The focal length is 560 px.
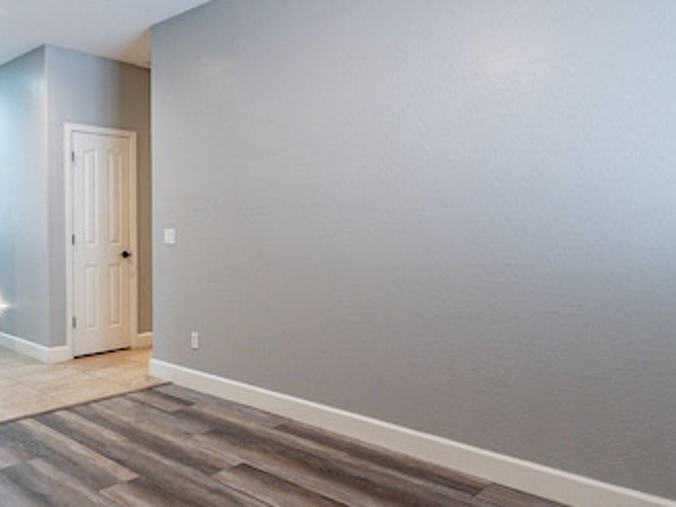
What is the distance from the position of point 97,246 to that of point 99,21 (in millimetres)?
2072

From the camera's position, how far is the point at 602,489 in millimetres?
2736

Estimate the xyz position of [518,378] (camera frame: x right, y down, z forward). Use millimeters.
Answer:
(812, 576, 2904)

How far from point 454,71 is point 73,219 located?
3.60 meters

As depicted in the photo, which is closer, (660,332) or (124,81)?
(660,332)

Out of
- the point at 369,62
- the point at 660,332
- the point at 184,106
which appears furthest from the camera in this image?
the point at 184,106

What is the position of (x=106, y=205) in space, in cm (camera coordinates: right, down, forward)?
(-226, -47, 513)

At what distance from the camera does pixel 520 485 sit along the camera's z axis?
2.91 metres

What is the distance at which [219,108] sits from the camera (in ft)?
12.8

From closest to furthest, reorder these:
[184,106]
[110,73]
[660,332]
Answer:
[660,332]
[184,106]
[110,73]

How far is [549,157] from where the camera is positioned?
2770 millimetres

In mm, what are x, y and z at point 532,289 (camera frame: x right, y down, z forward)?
(868, 156, 2848)

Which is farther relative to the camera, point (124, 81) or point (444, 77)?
point (124, 81)

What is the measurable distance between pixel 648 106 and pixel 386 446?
6.86 feet

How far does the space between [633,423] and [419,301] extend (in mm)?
1028

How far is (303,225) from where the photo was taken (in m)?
3.53

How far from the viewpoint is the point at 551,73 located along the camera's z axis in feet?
8.96

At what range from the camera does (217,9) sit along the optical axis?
386 cm

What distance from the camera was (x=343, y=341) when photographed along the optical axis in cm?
342

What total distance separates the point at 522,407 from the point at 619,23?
5.74ft

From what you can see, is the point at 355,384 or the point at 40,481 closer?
the point at 40,481

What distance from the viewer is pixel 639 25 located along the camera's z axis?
2536 millimetres

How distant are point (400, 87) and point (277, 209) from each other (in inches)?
42.9
